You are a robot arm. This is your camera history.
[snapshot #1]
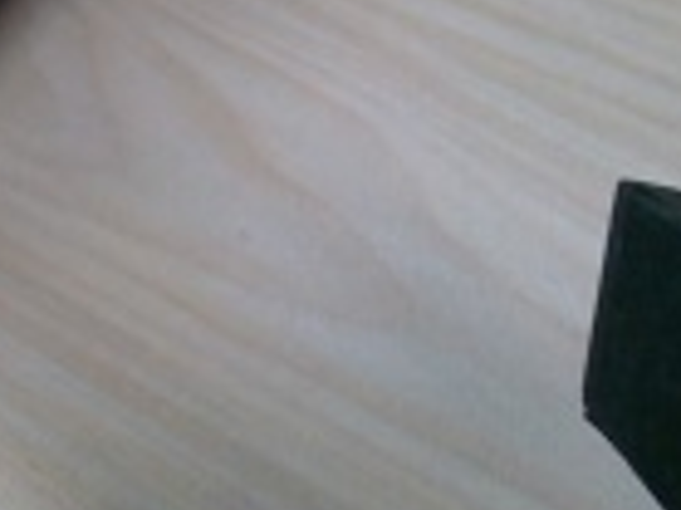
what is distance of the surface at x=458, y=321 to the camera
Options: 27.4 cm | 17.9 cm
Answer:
17.9 cm
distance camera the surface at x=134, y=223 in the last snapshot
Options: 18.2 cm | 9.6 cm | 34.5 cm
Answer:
18.2 cm
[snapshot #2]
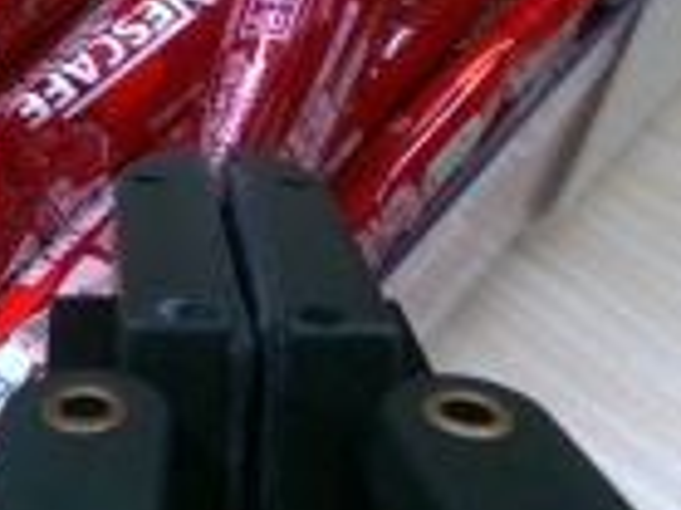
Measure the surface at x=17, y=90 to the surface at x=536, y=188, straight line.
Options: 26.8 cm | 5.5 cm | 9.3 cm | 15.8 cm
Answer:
9.3 cm
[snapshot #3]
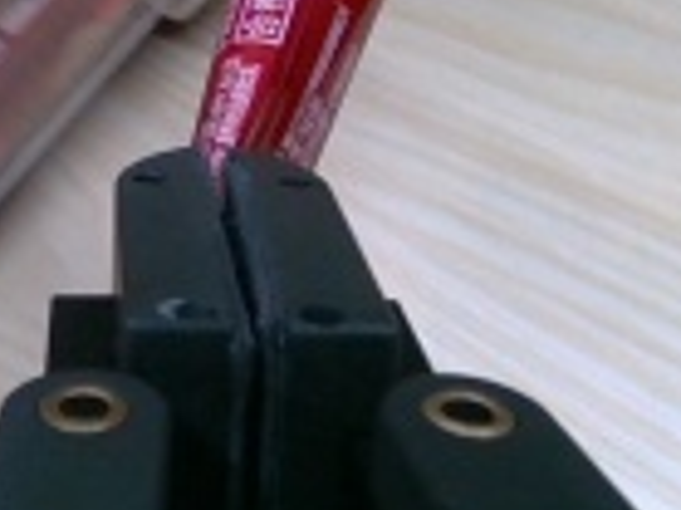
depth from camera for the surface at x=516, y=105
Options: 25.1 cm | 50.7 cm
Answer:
25.1 cm
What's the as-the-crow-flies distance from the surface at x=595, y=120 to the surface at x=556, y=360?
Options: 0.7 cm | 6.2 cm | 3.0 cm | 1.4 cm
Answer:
6.2 cm
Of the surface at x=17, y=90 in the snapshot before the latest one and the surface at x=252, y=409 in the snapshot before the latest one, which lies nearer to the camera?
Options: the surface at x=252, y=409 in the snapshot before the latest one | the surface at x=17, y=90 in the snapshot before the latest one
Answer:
the surface at x=252, y=409 in the snapshot before the latest one
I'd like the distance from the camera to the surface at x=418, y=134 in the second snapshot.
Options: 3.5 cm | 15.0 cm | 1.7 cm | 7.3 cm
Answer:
15.0 cm
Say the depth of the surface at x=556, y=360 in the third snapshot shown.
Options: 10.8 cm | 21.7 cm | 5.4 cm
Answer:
21.7 cm
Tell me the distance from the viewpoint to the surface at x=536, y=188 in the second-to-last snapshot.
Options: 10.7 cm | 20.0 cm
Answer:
20.0 cm
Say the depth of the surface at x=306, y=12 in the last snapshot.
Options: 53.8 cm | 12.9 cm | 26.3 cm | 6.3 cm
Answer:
12.9 cm
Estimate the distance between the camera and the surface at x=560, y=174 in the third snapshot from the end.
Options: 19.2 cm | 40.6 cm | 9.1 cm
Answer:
19.2 cm
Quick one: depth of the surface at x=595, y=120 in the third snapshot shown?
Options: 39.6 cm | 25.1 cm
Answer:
25.1 cm
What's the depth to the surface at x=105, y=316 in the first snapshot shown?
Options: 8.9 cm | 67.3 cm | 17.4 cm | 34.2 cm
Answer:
17.4 cm
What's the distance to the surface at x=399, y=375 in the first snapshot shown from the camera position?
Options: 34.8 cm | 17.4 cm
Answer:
17.4 cm
